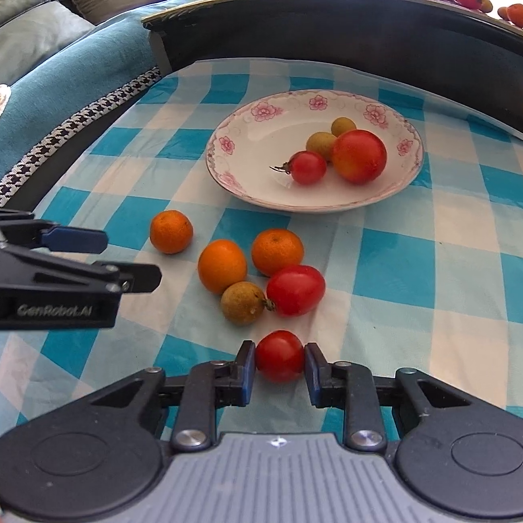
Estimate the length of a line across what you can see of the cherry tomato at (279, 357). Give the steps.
True size: about 2.6 cm
Edges: (279, 330), (279, 382)
Apparent size = 382 - 330 = 52 px
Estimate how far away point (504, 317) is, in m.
0.161
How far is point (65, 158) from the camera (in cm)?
29.7
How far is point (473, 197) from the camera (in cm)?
21.7
